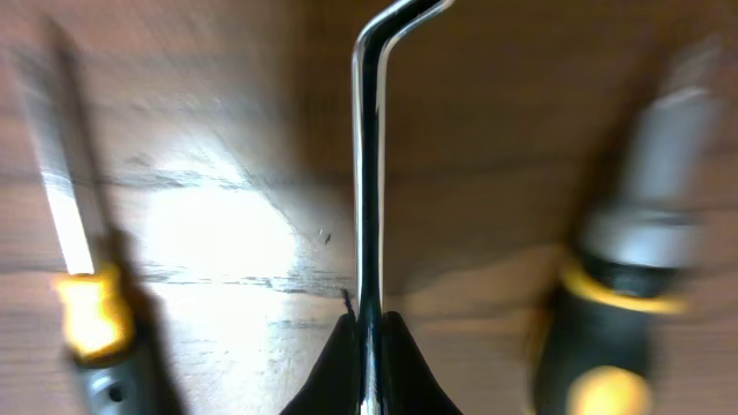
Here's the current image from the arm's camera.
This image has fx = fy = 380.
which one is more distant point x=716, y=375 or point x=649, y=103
point x=716, y=375
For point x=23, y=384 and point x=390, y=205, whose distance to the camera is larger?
point x=23, y=384
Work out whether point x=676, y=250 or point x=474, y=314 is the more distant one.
point x=474, y=314
